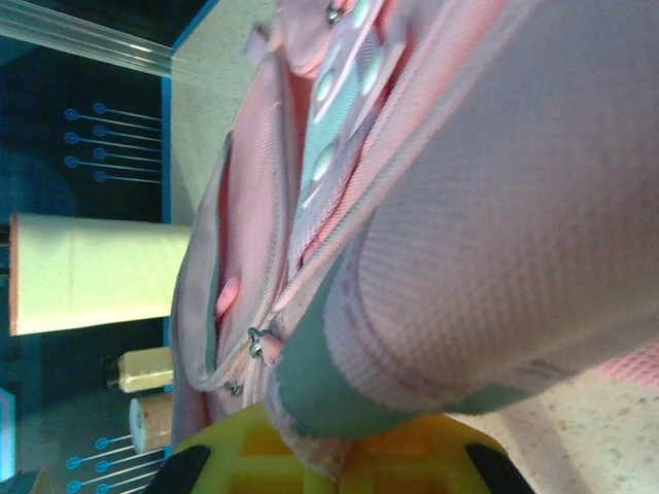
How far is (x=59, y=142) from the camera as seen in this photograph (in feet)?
1.997

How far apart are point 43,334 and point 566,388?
677mm

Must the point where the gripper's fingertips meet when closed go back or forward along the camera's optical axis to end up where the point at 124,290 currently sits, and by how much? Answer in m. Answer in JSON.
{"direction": "forward", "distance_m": 0.387}

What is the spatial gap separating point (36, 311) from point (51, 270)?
46 mm

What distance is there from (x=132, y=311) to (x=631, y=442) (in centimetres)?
49.2

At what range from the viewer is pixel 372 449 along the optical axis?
0.062 metres

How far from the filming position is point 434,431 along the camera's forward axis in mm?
67

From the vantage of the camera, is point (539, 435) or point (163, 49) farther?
point (163, 49)

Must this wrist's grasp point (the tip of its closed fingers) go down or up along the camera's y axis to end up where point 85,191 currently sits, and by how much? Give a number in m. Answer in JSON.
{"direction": "up", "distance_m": 0.128}

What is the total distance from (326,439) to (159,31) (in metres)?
0.747

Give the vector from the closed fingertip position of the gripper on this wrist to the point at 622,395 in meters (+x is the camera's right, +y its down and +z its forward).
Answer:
(0.125, 0.028, 0.080)

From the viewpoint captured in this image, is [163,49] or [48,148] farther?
[163,49]

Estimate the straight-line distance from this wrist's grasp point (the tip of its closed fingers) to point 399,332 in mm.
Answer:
47

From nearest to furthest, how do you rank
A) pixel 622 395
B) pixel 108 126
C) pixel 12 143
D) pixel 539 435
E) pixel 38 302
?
pixel 622 395, pixel 539 435, pixel 38 302, pixel 12 143, pixel 108 126

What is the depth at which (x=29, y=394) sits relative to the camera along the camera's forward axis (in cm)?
58.2

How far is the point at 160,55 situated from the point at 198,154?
0.871 feet

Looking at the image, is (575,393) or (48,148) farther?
(48,148)

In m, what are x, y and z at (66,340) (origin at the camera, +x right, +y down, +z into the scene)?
(-0.406, 0.137, 0.612)

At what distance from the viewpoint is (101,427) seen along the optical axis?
0.638m

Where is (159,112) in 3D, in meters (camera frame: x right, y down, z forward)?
(-0.300, -0.242, 0.699)

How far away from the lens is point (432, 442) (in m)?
0.064

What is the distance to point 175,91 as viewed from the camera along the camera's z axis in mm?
635

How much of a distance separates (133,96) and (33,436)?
0.551 metres

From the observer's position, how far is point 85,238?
0.448 m

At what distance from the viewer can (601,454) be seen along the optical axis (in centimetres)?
17.9

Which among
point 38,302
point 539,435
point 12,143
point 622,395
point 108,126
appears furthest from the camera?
point 108,126

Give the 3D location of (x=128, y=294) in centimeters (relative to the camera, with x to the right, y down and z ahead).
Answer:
(-24.5, 5.3, 48.4)
